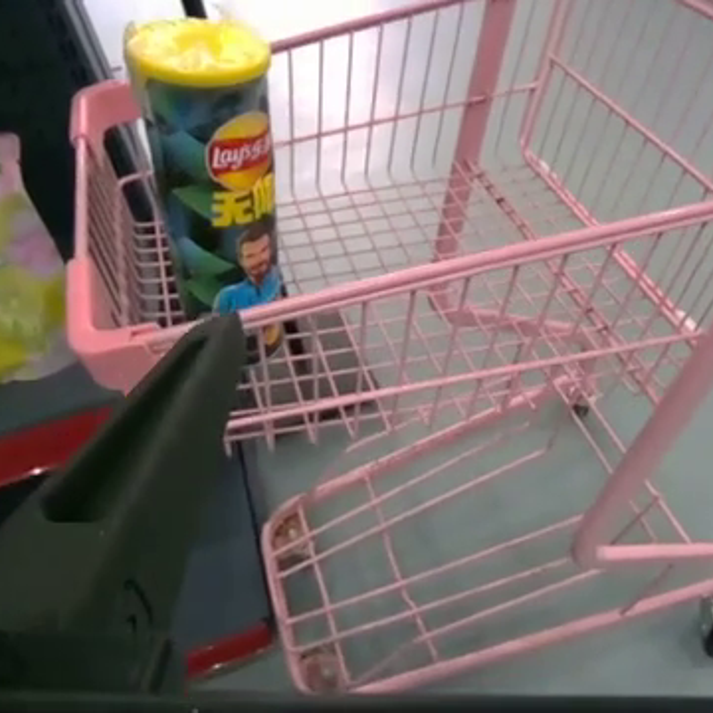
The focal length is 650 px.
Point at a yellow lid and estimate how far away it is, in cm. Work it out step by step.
Location: (193, 52)
Edge pixels: (127, 52), (268, 52)
Size in the image = 268 - 127 = 141 px
Actual size ≈ 6.5 cm
Depth = focal length · actual size / size in the image = 650 · 6.5 / 141 = 30.0 cm
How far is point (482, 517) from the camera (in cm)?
102.6
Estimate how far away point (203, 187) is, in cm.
34.9
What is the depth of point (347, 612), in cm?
91.3
